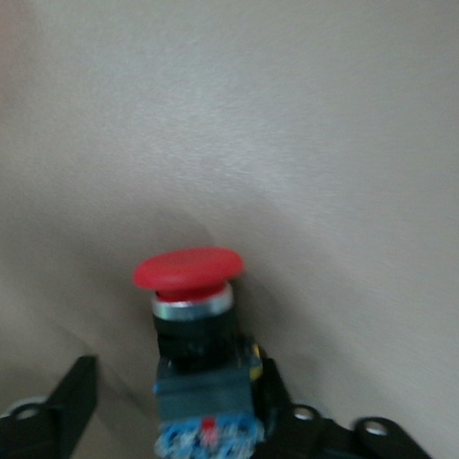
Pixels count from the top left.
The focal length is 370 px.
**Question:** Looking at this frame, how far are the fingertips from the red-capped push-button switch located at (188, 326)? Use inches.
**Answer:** 2.1 in

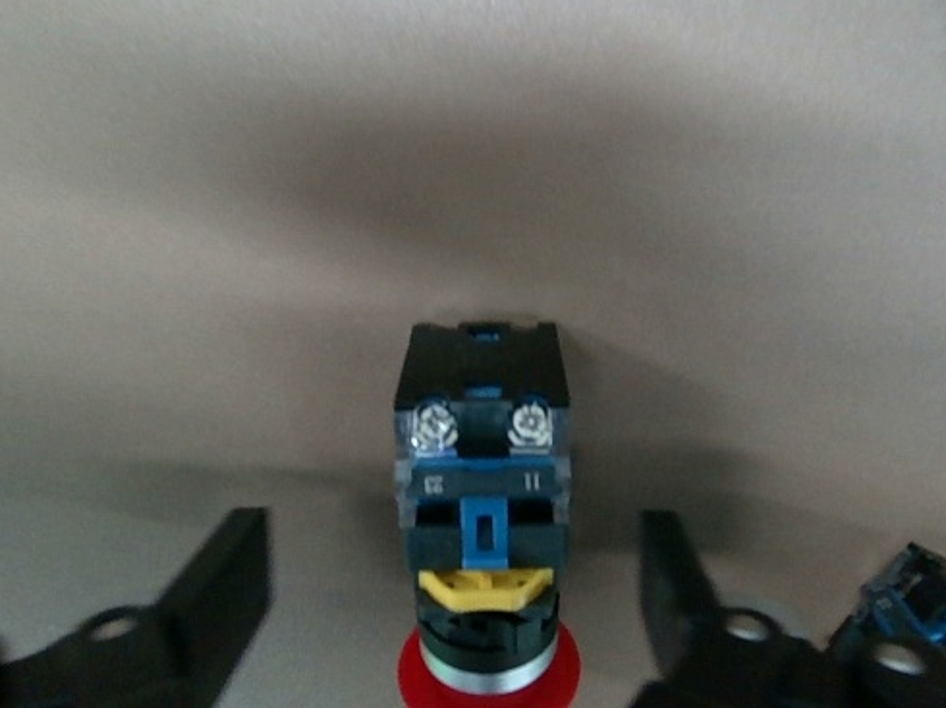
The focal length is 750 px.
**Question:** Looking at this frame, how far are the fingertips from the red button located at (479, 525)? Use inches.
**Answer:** 1.2 in

